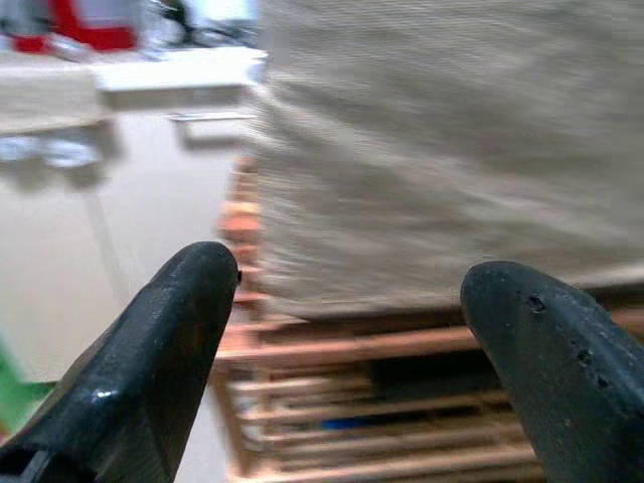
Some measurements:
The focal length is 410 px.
Query: What distance is pixel (470, 24) from the camera at? Tell me briefly.
Result: I'd estimate 25.4 centimeters.
Query: Let me know the depth of pixel (125, 178). Tell me briefly.
Result: About 84.9 centimeters from the camera.
Query: What distance separates pixel (154, 32) from pixel (266, 216)? Tell me briefly.
Result: Looks like 84.3 centimeters.
